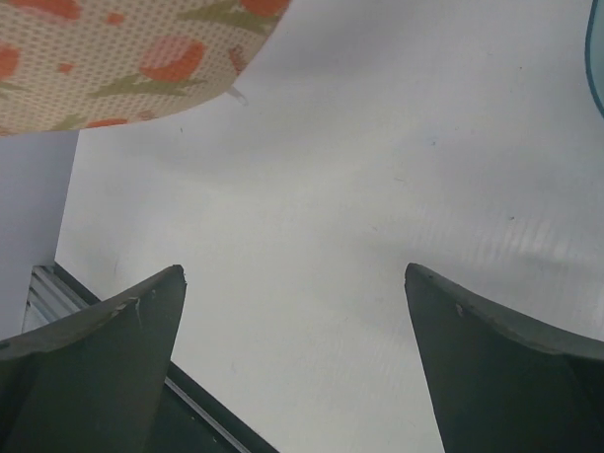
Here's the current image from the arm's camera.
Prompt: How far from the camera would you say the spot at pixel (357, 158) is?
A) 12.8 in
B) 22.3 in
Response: A

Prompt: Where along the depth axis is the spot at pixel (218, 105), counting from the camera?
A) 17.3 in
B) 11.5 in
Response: A

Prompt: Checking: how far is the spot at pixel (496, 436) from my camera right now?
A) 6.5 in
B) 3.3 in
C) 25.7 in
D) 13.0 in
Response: B

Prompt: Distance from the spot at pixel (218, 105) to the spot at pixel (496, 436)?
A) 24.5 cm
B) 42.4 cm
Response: B

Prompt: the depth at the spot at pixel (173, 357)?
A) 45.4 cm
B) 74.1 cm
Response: A

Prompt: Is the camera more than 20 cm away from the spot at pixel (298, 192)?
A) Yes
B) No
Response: A

